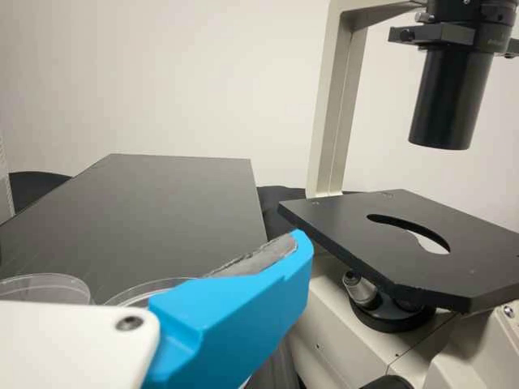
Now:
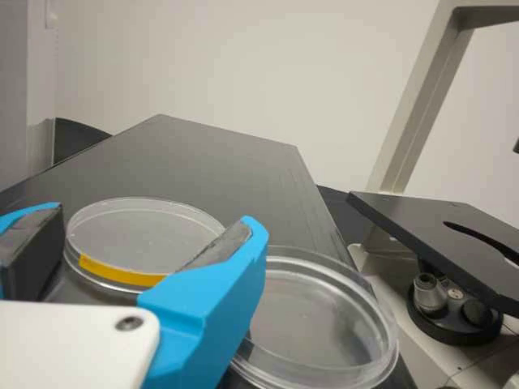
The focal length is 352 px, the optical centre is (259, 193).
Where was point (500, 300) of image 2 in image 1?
[398, 289]
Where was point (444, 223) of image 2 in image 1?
[368, 216]
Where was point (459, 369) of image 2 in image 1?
[396, 355]
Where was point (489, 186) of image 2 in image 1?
[454, 158]
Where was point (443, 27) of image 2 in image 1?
[336, 30]
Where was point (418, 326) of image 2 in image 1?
[359, 318]
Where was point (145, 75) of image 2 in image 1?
[101, 114]
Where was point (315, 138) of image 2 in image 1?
[277, 143]
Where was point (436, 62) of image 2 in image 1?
[338, 65]
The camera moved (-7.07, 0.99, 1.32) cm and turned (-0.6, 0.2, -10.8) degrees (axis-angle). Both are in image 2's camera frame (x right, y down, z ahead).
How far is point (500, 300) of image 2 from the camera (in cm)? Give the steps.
Match in image 1: (398, 289)
Lens distortion: small
With the camera's turn undone = (398, 289) rotated by (0.6, -0.2, 10.8) degrees = (376, 309)
Shift in x = 376 - 500 = -124 px
Pixels from centre = 376 - 259 = 117 px
Depth = (focal length * move right - pixels from centre * move ahead) / shift = (352 * (-7.07) - 117 * 1.32) / (-124) = (-2488.64 - 154.44) / (-124) = -2643.08 / (-124) = 21.3 cm
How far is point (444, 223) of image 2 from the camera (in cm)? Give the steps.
Match in image 1: (368, 216)
Lens distortion: small
With the camera's turn undone = (368, 216) rotated by (0.6, -0.2, 10.8) degrees = (361, 232)
Shift in x = 361 - 444 = -83 px
Pixels from centre = 361 - 259 = 102 px
Depth = (focal length * move right - pixels from centre * move ahead) / shift = (352 * (-7.07) - 102 * 1.32) / (-83) = (-2488.64 - 134.64) / (-83) = -2623.28 / (-83) = 31.6 cm
